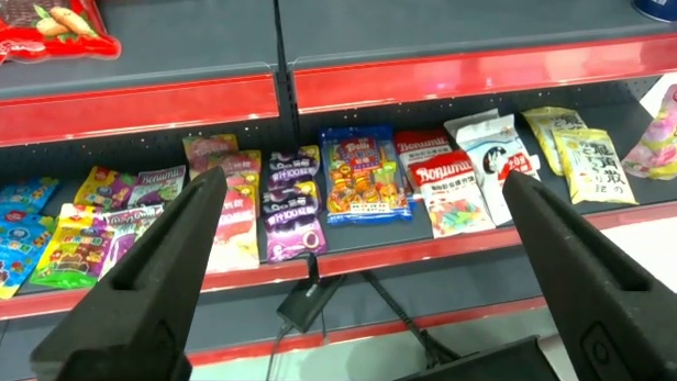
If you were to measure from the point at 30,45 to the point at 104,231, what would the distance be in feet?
1.510

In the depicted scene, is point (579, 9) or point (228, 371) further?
point (228, 371)

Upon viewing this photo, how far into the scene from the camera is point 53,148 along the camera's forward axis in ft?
2.426

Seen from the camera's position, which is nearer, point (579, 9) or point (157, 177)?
point (579, 9)

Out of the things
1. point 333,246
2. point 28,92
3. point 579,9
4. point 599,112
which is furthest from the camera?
point 599,112

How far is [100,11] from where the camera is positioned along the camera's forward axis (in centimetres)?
39.3

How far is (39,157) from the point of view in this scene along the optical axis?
757mm

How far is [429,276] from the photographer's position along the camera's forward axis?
1018 mm

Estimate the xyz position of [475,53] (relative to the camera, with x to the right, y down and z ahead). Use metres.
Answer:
(0.128, -0.128, 0.338)

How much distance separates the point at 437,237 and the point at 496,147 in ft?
0.754

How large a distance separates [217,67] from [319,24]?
113 mm

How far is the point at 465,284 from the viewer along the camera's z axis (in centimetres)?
100.9

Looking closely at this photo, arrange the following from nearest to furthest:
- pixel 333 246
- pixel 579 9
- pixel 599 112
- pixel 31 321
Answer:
1. pixel 579 9
2. pixel 333 246
3. pixel 599 112
4. pixel 31 321

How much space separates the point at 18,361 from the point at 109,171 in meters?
0.738

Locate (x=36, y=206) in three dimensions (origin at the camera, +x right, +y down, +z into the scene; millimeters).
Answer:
(-606, 33, 716)

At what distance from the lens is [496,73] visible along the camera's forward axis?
13.69 inches

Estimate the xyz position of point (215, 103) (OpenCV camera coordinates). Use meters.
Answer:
(-0.112, -0.079, 0.329)

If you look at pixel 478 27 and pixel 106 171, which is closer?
pixel 478 27

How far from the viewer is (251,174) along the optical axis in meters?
0.721

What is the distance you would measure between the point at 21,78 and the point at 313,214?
457 millimetres

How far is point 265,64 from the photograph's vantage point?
32.7cm

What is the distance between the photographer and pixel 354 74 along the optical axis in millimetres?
332

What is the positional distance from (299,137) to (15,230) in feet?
1.914
